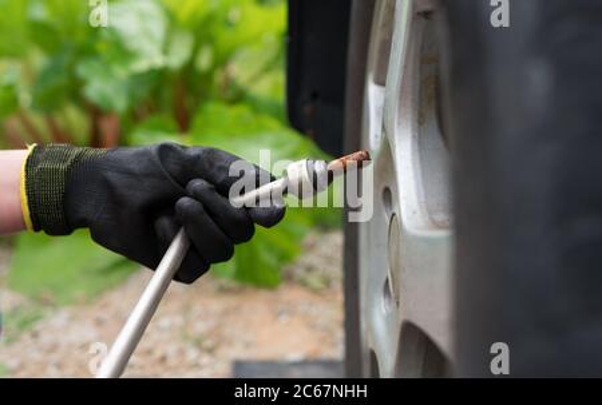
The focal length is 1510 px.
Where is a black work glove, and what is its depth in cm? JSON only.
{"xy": [145, 199], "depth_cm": 128.7}
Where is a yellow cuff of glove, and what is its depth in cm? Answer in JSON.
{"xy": [24, 191], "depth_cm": 132.3}
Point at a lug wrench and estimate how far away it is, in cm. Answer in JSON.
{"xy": [174, 255], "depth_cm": 120.4}
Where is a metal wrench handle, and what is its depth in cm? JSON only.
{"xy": [145, 309], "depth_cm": 114.8}
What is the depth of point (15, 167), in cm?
134.3
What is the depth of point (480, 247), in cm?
89.2
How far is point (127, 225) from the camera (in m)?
1.30
